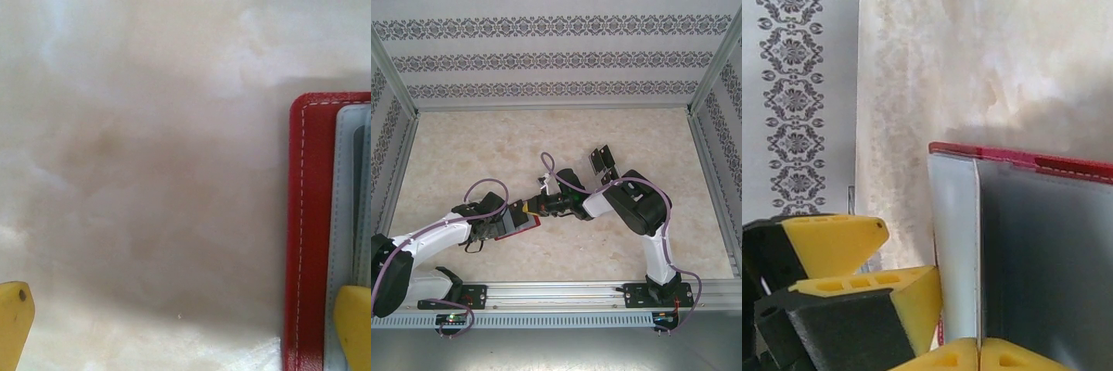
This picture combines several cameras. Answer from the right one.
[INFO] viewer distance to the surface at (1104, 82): 10cm
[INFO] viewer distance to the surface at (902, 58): 29cm
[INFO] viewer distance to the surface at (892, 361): 17cm
